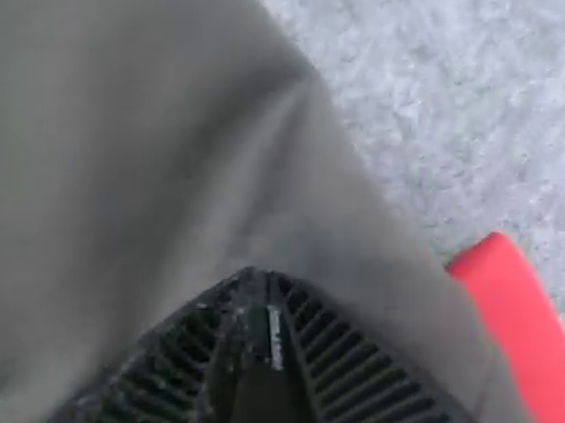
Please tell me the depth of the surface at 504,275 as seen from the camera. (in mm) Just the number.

149

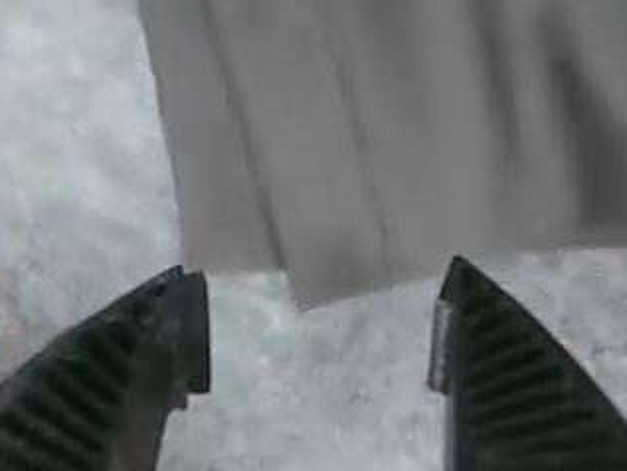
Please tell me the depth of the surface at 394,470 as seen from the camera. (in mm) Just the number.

197

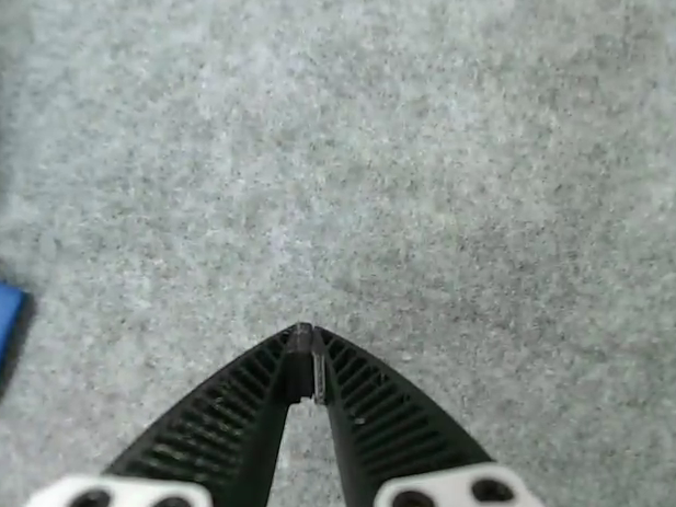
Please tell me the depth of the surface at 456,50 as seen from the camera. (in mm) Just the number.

140

